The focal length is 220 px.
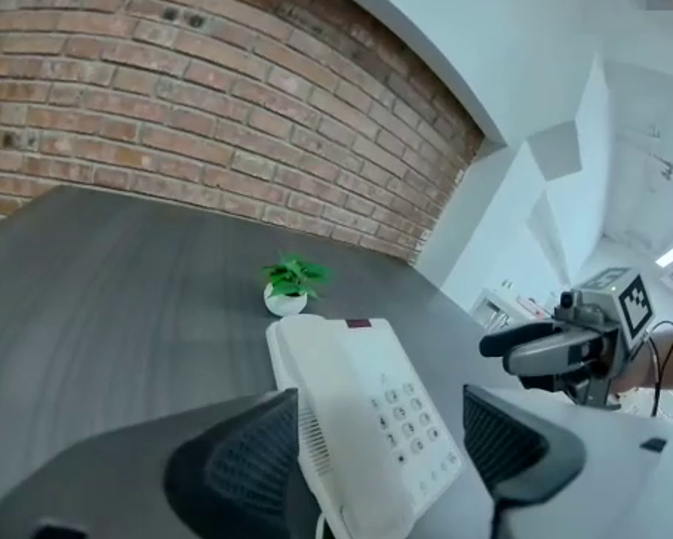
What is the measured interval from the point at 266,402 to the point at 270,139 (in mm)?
643

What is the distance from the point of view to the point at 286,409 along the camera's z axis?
8.0 centimetres

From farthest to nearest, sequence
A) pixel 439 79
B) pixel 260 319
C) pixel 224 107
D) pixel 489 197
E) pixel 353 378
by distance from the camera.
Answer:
pixel 489 197 → pixel 439 79 → pixel 224 107 → pixel 260 319 → pixel 353 378

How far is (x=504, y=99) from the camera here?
0.57m

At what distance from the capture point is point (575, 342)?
0.413 feet

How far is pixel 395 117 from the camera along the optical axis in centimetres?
63.8

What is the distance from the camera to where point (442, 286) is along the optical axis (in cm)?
89.2

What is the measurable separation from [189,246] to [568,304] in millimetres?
592

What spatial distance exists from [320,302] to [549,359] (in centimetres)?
34.8

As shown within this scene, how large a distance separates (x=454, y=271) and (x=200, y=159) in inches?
38.13

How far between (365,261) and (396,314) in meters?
0.29

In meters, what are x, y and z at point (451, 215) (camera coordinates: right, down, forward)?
(0.502, -0.248, 0.894)

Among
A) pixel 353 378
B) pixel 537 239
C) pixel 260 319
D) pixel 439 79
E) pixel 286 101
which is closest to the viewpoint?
pixel 353 378

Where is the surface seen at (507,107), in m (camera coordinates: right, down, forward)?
(0.613, -0.636, 0.588)

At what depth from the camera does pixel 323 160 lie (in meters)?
0.64

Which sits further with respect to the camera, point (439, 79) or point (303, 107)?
point (439, 79)

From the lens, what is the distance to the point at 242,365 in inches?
9.14

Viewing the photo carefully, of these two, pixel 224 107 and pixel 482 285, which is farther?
pixel 482 285

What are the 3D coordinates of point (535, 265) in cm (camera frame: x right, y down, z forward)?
(212.5, -6.4, 182.9)

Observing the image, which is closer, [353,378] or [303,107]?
[353,378]

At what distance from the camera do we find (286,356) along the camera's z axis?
0.18 meters

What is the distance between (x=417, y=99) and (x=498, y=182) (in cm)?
45.5

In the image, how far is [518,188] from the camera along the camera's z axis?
0.76 meters
